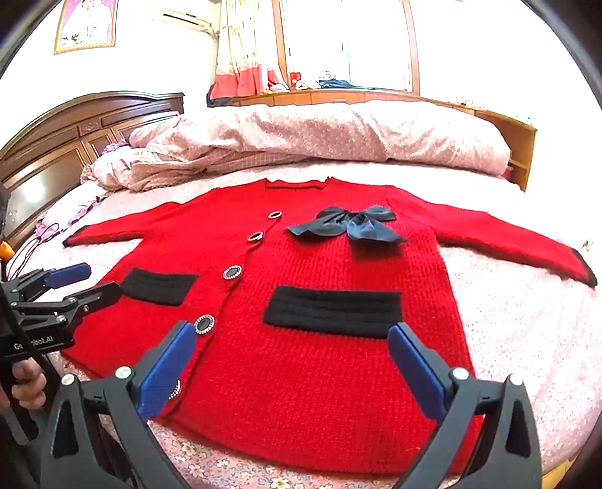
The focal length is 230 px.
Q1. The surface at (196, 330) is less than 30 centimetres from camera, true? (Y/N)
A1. Y

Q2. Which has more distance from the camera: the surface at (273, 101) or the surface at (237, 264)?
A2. The surface at (273, 101)

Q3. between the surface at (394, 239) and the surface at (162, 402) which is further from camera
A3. The surface at (394, 239)

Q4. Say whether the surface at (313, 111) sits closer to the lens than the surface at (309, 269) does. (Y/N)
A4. N

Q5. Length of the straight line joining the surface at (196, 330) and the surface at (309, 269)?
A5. 12.6 centimetres

